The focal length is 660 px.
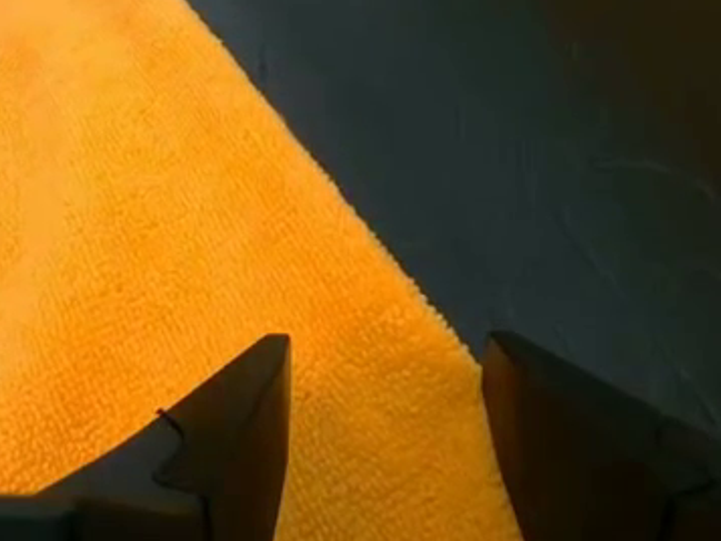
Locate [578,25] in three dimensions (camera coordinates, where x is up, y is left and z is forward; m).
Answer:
(0.056, -0.049, 0.148)

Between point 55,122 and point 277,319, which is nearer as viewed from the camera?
point 277,319

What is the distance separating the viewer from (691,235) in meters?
0.123

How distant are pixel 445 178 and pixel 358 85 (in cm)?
3.3

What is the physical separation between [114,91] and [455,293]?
96 millimetres

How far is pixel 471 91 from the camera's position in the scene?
0.145 m

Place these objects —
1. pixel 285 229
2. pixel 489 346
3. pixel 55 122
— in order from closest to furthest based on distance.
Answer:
pixel 489 346
pixel 285 229
pixel 55 122

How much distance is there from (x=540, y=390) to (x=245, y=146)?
86 millimetres

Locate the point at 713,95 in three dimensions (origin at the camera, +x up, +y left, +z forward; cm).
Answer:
(3.6, -7.2, 13.5)

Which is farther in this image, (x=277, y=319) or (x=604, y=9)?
(x=604, y=9)

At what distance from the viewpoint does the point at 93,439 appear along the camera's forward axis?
11.9 cm

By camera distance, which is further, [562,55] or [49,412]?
[562,55]

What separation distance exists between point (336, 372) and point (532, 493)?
40 millimetres

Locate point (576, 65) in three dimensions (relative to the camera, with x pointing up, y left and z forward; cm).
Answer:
(4.5, -4.7, 14.4)

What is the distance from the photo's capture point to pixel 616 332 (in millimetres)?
118

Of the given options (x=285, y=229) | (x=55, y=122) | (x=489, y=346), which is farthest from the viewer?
(x=55, y=122)

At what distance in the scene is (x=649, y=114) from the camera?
0.136m

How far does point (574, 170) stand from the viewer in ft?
0.435

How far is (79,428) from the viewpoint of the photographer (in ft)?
0.394

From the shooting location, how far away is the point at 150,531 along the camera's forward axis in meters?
0.044

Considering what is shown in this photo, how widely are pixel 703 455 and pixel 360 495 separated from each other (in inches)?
2.26

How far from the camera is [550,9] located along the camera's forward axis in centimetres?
15.2

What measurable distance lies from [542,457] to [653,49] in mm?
100
